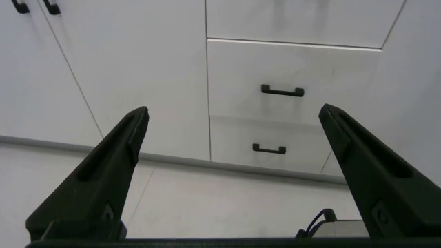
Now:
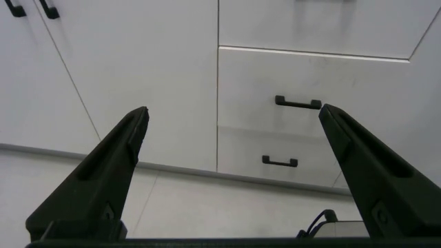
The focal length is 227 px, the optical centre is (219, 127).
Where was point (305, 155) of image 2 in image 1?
[294, 142]
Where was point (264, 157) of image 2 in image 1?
[254, 145]
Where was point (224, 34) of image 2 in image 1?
[211, 27]
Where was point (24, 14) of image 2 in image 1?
[28, 11]
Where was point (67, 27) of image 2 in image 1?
[67, 23]
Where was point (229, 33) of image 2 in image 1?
[216, 26]
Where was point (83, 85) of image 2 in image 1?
[82, 78]
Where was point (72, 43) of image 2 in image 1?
[72, 38]
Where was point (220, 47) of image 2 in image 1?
[209, 39]
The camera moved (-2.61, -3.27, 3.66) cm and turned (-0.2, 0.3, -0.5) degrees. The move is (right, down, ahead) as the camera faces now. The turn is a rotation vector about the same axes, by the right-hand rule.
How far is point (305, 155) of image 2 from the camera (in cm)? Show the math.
In image 1: (294, 142)
Lens distortion: small
Without the rotation = (294, 142) rotated by (0.2, -0.3, 0.5) degrees = (293, 142)
Parallax in y = 142 - 155 = -13 px
Pixels from centre = 142 - 127 = 15 px
Depth = (focal length * move down - pixels from centre * move ahead) / parallax = (227 * (-3.27) - 15 * 3.66) / (-13) = (-742.29 - 54.9) / (-13) = -797.19 / (-13) = 61.3 cm
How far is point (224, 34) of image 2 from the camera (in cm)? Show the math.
In image 1: (211, 27)
Lens distortion: small
Without the rotation = (211, 27) rotated by (0.2, -0.3, 0.5) degrees = (211, 26)
Parallax in x = 211 - 224 = -13 px
Pixels from centre = 211 - 219 = -8 px
Depth = (focal length * move right - pixels from centre * move ahead) / parallax = (227 * (-2.61) - (-8) * 3.66) / (-13) = (-592.47 - (-29.28)) / (-13) = -563.19 / (-13) = 43.3 cm
